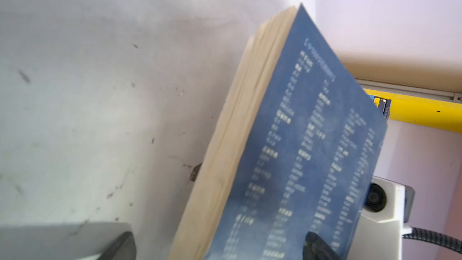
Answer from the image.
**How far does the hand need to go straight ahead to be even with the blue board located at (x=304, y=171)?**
About 2.8 cm

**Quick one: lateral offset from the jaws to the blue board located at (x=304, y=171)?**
4.6 cm right

